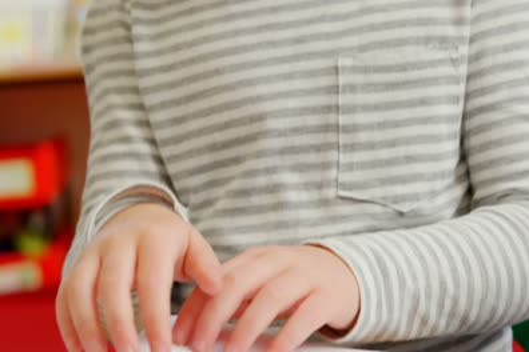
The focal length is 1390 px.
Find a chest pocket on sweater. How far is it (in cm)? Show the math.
Pixel: (398, 126)
Opposite edges: (389, 206), (406, 47)
Size in pixels = sqrt((406 - 389)**2 + (206 - 47)**2) = 160 px
Real size ~ 11.5 cm
Distance = focal length * real size / size in pixels = 1390 * 11.5 / 160 = 99.9 cm
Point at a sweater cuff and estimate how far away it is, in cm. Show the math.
Pixel: (365, 290)
Opposite edges: (347, 238), (362, 343)
Size in pixels = sqrt((362 - 347)**2 + (343 - 238)**2) = 106 px
Real size ~ 6.4 cm
Distance = focal length * real size / size in pixels = 1390 * 6.4 / 106 = 83.9 cm
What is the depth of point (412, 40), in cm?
100.9
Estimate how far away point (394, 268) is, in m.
0.849
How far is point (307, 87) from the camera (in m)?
1.010
